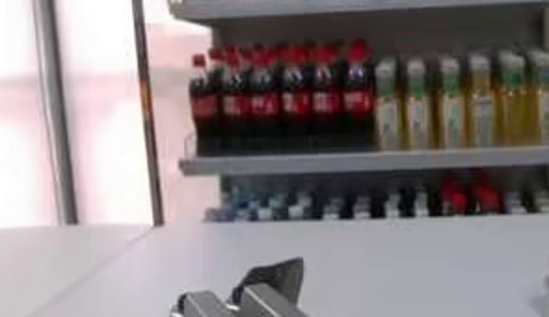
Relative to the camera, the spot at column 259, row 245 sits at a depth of two feet.
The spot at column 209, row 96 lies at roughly five feet from the camera.
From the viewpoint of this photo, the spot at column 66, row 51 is seven feet away.
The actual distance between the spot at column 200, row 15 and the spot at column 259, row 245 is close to three feet.
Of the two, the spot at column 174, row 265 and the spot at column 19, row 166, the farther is the spot at column 19, row 166.
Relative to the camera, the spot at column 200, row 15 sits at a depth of five feet.
